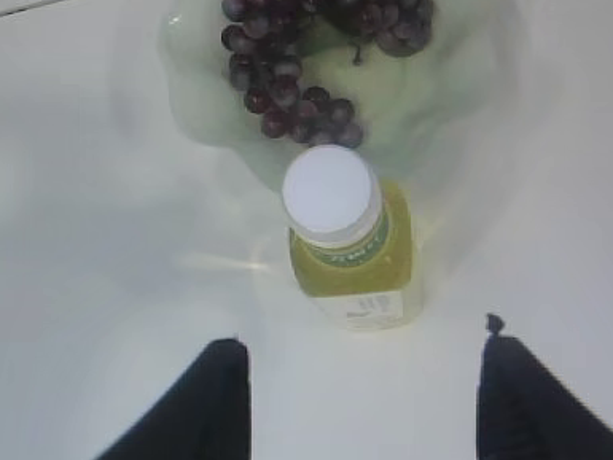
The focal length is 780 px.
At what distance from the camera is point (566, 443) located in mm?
86

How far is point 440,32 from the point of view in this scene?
0.539 metres

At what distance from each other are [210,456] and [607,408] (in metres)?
0.429

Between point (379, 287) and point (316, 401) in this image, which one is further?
point (316, 401)

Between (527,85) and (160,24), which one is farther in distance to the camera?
(160,24)

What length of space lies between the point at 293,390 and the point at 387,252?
17.2 centimetres

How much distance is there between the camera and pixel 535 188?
51.1 cm

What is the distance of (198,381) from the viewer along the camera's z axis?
104 mm

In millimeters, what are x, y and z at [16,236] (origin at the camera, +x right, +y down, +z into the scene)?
(-205, 4, 571)

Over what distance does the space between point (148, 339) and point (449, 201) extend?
0.221 meters

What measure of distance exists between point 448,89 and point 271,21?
0.415ft

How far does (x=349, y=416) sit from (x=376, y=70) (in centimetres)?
23.6

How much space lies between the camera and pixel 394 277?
14.90 inches

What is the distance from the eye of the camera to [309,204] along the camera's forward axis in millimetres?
317

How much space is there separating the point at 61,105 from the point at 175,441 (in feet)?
1.778

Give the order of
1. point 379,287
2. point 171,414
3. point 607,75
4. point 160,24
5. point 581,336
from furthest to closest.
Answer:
point 160,24
point 607,75
point 581,336
point 379,287
point 171,414

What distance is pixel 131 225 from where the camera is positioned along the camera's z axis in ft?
1.826

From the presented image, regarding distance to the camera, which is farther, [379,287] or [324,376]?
[324,376]

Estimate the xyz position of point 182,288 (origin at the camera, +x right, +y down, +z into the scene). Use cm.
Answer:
(-8.4, 4.0, 53.8)

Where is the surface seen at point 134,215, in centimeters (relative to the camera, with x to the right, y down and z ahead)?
(-12.0, -1.0, 55.8)

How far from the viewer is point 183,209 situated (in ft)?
1.811

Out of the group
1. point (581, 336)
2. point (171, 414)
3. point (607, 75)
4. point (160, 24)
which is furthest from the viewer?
point (160, 24)

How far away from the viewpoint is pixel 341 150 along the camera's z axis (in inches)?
12.62
